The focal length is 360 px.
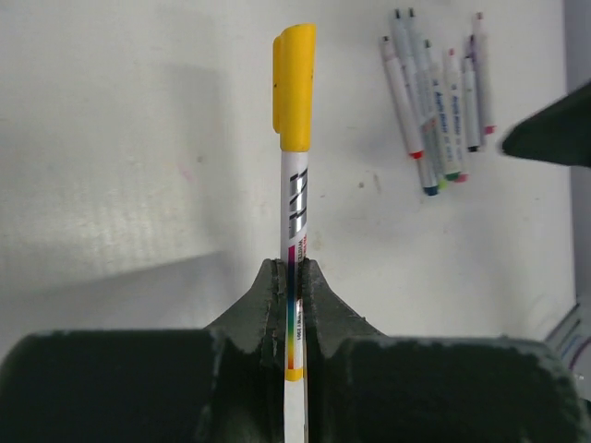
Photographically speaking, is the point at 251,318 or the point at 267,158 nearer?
the point at 251,318

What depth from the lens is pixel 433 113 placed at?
27.7 cm

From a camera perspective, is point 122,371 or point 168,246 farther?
point 168,246

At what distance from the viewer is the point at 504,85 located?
0.385 m

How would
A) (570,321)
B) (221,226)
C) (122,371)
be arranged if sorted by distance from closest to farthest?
(122,371)
(221,226)
(570,321)

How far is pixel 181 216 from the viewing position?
156mm

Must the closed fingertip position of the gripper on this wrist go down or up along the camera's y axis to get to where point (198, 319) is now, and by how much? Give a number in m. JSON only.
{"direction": "down", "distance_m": 0.024}

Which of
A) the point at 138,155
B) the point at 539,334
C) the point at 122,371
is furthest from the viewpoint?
the point at 539,334

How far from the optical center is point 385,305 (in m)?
0.249

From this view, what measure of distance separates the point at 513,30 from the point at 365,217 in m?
0.338

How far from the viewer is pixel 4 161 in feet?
0.384

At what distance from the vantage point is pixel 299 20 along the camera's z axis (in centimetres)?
19.9

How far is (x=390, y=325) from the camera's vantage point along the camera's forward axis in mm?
253

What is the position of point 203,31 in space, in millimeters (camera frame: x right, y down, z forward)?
(-42, -87, 162)

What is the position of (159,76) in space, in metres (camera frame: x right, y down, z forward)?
(-0.057, -0.062, 0.149)

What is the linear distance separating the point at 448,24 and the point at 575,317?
533 millimetres

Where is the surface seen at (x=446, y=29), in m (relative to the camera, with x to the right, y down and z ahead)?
(0.127, -0.166, 0.304)

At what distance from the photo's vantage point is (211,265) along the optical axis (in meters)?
0.165

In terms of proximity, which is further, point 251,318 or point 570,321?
point 570,321

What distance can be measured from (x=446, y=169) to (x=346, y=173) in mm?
117

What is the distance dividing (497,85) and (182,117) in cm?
35.1

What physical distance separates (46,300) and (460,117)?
313 mm

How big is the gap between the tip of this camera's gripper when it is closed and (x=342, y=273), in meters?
0.078

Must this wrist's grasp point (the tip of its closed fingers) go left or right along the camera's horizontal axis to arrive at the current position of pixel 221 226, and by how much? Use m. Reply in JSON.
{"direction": "left", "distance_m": 0.035}

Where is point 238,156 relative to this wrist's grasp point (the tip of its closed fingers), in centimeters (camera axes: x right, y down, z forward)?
(-2.8, -5.1, 2.5)

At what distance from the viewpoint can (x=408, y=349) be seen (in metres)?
0.033

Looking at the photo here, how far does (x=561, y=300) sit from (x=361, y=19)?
518mm
